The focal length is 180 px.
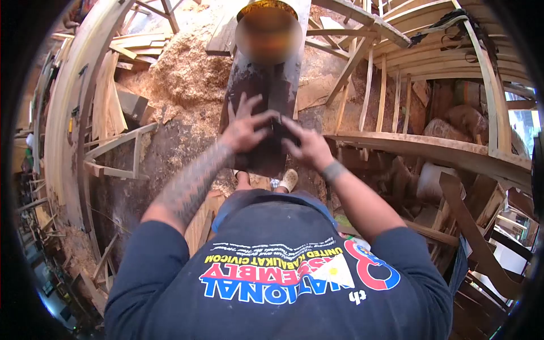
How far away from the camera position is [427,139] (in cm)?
56.5

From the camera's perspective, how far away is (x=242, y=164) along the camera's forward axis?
0.53m

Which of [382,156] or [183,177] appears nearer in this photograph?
[183,177]

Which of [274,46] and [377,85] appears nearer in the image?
[274,46]

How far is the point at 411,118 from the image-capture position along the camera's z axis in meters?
1.91

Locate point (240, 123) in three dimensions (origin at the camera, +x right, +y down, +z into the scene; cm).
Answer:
(-10.1, -13.5, 44.3)

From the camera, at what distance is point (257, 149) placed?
0.52 m

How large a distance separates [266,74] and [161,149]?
4.761ft

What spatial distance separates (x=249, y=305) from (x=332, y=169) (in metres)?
0.37

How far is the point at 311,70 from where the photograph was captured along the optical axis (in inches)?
56.63

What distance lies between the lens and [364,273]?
0.18m

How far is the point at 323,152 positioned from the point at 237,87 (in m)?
0.34

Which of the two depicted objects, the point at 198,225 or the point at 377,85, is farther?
the point at 377,85

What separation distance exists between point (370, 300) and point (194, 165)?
16.46 inches

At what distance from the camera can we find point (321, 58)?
4.710 ft

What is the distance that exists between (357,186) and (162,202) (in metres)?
0.44

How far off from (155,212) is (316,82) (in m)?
1.62

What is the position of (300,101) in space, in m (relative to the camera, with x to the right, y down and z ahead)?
(0.187, -0.655, 1.446)

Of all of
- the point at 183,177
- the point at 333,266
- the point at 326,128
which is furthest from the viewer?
the point at 326,128

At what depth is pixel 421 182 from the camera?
1765 millimetres

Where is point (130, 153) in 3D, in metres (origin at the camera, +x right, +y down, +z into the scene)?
(-1.563, -0.225, 1.338)

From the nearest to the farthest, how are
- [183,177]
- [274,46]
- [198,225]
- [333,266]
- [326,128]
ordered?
[333,266] → [183,177] → [274,46] → [198,225] → [326,128]

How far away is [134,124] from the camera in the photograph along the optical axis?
1134mm
